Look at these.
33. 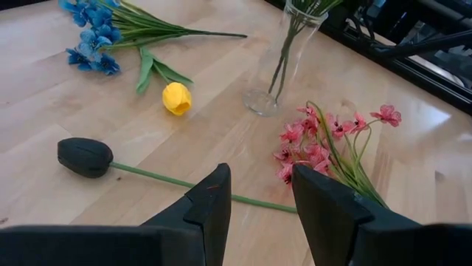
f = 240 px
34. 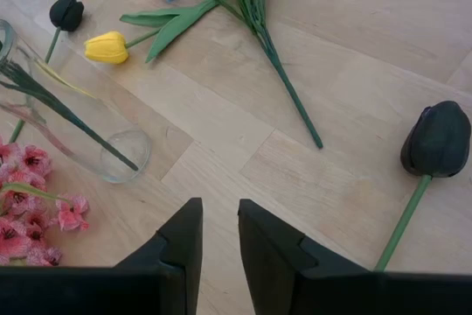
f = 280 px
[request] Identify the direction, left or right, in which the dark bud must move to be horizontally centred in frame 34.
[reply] Left.
